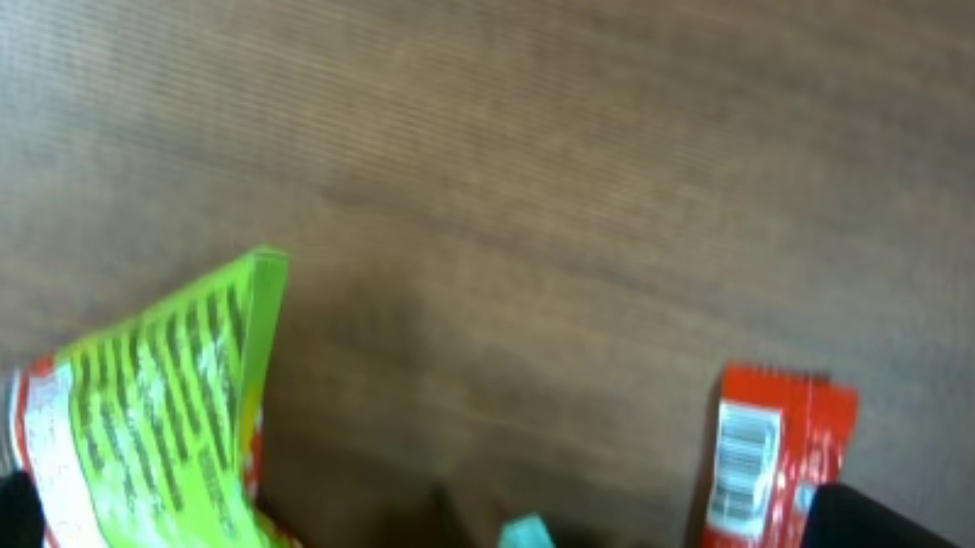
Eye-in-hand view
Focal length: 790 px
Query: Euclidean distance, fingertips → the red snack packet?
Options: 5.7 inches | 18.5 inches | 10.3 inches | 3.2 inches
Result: 5.7 inches
